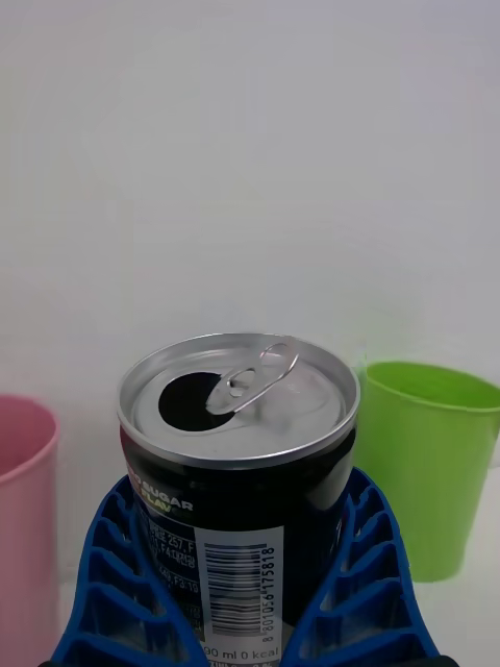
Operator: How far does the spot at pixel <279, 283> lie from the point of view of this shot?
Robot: 466 millimeters.
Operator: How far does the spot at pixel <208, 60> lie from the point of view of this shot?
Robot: 388 millimeters.
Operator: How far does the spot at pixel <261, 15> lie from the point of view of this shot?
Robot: 401 millimeters.
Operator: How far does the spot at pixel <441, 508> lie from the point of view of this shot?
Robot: 451 millimeters.
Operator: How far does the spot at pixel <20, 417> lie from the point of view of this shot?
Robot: 350 millimeters.
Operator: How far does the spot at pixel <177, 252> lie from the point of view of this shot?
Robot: 410 millimeters.
